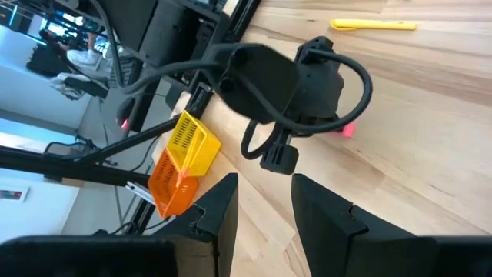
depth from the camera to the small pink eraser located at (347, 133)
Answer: I'd estimate 14.0 inches.
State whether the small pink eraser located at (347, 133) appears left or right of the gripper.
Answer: Hmm, right.
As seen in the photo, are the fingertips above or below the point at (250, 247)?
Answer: The fingertips appear above the point at (250, 247) in the photo.
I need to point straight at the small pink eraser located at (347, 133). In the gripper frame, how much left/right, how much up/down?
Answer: It's 5.4 inches right and 2.4 inches down in the gripper's frame.
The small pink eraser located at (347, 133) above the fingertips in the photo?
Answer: Yes.
